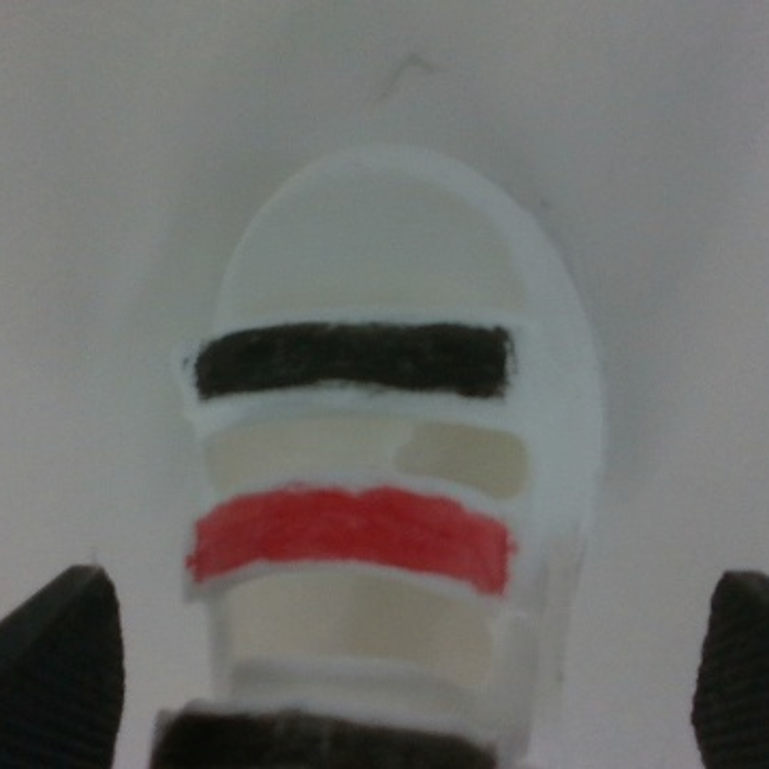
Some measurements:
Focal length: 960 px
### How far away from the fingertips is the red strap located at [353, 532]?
approximately 0.015 meters

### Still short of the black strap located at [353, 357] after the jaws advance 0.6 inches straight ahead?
yep

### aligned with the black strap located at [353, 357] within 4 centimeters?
yep

